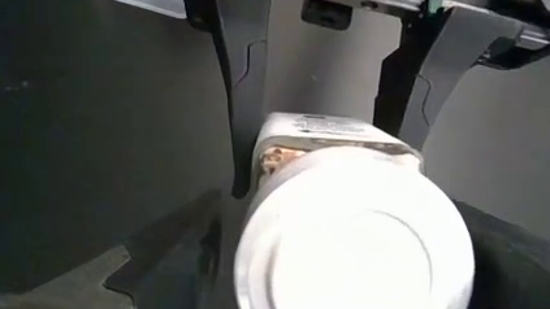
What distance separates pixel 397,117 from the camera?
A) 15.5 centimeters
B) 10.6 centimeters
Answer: A
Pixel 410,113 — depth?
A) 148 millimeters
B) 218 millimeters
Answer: A
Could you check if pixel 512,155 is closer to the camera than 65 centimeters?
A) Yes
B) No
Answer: A
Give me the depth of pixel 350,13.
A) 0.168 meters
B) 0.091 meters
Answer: A
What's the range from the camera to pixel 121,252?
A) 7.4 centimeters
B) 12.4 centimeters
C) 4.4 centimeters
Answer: A
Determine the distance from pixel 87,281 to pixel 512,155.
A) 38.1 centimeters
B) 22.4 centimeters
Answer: A
